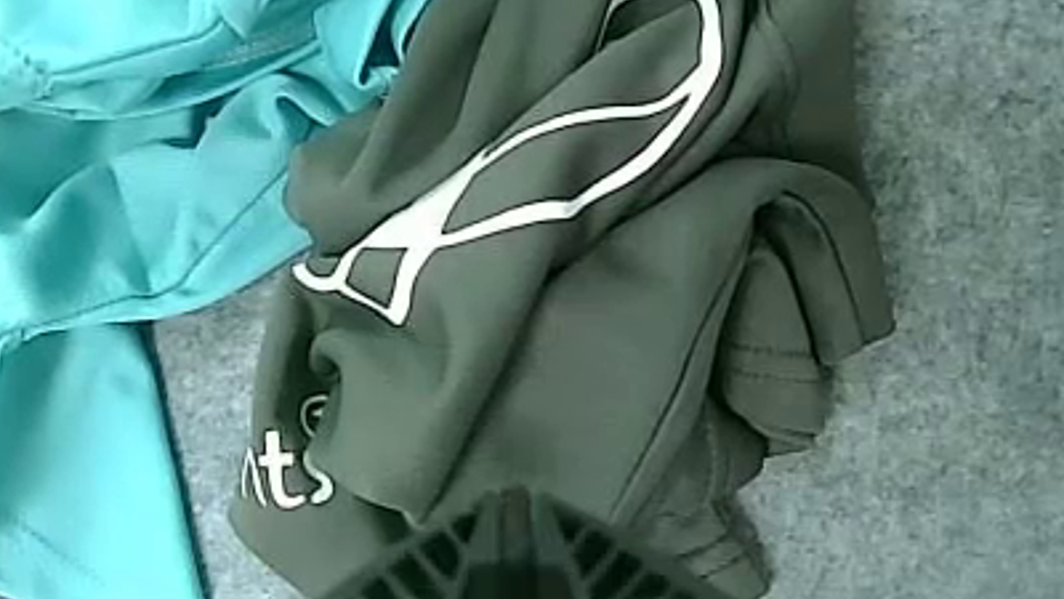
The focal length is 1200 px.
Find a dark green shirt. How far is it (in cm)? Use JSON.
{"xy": [607, 240], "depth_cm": 22.5}
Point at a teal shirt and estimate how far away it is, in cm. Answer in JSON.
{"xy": [158, 27], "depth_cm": 23.6}
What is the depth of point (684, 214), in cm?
22.5
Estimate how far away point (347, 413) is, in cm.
22.1
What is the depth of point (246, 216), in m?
0.252
